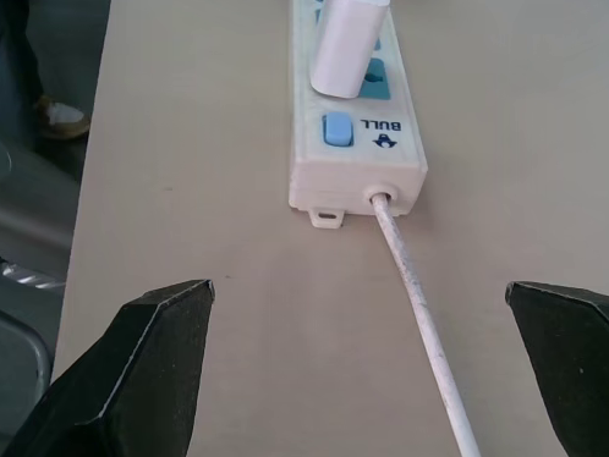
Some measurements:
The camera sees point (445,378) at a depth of 5.8 inches.
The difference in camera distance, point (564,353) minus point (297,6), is -7.3 inches.
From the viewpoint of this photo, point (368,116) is 8.7 inches away.
